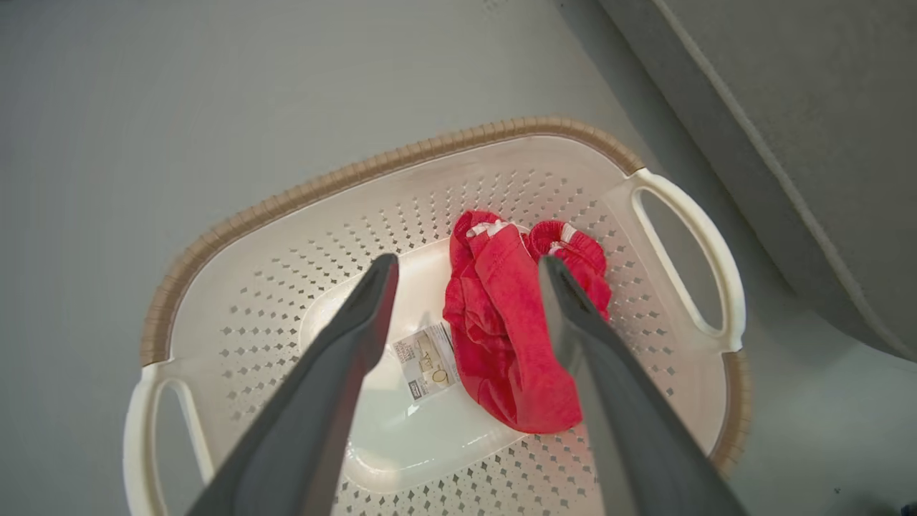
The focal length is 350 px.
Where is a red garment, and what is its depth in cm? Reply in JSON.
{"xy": [501, 322], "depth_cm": 28.3}
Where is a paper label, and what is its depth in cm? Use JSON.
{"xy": [426, 365], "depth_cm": 32.4}
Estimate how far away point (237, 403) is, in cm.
19.7
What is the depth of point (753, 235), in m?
0.375
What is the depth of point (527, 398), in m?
0.265
